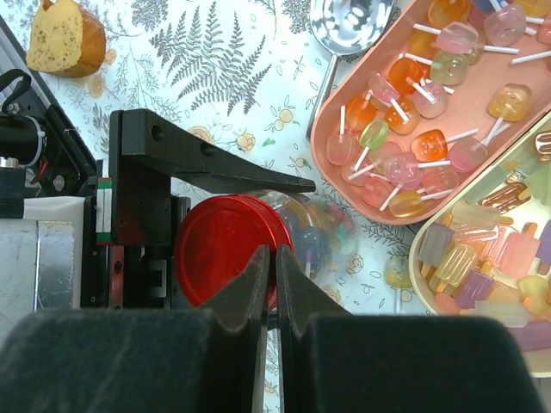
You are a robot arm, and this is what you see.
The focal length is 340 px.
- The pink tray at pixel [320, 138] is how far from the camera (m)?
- 0.242 m.
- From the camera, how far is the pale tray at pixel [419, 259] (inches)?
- 8.9 in.
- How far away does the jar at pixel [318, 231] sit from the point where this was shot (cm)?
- 19.6 cm.
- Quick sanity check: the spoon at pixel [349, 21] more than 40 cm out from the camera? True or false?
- False.
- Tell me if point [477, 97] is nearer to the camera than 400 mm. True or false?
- True.
